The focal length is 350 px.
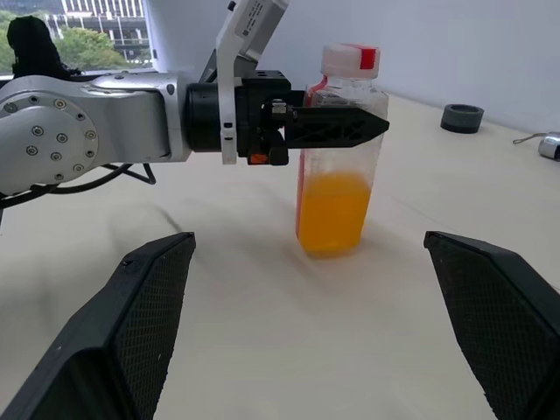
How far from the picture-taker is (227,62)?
0.223 m

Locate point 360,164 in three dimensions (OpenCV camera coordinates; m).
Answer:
(0.065, -0.036, 0.269)

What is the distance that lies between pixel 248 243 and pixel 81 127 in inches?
6.41

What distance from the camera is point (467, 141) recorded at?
56.1cm

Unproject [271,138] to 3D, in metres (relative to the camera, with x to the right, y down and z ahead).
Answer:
(-0.003, -0.051, 0.248)

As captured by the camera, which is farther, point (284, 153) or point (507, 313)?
point (284, 153)

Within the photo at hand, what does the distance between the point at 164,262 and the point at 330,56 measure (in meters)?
0.211

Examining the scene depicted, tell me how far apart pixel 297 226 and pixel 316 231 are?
0.070ft

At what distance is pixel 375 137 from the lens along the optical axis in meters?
0.261

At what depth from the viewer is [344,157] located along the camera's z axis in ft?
0.861

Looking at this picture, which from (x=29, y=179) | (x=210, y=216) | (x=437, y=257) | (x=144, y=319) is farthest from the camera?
(x=210, y=216)

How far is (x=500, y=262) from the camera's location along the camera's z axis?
2.90 inches

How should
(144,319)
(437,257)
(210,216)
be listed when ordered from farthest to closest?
(210,216)
(437,257)
(144,319)

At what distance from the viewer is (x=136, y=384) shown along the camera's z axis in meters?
0.063

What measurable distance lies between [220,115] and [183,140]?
32 mm

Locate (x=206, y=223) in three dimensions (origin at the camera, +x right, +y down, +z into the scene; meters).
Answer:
(-0.070, 0.013, 0.345)

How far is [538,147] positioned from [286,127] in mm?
467

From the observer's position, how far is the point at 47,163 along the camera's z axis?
21.0cm

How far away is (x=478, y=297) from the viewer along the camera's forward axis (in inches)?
3.05

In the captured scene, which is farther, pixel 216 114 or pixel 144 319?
pixel 216 114

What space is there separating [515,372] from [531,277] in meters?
0.019

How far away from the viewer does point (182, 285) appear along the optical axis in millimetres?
91

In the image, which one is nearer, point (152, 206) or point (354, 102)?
point (354, 102)
